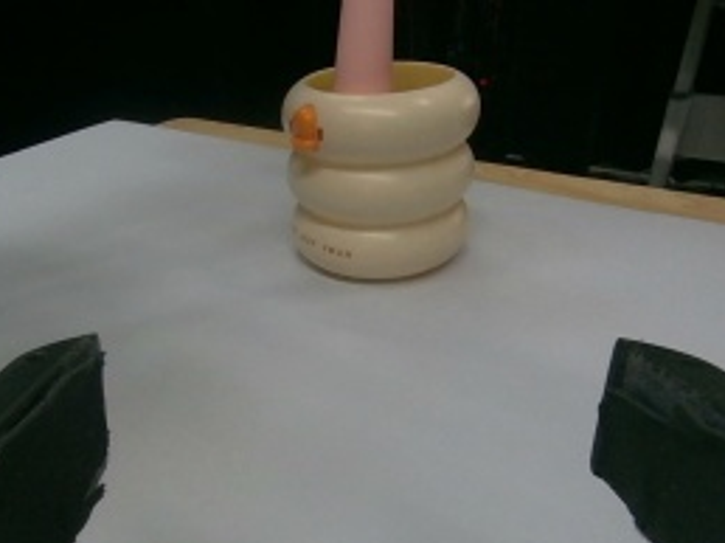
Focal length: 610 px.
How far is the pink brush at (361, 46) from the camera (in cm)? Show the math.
Actual span ≈ 2.7 cm
Edge pixels: (338, 46), (392, 46)
Span in the image = 392 - 338 = 54 px
Distance from the camera = focal length · actual span / span in the image = 610 · 2.7 / 54 = 30.5 cm
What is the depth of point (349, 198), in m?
0.309
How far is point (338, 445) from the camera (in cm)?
23.6
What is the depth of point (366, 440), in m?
0.236
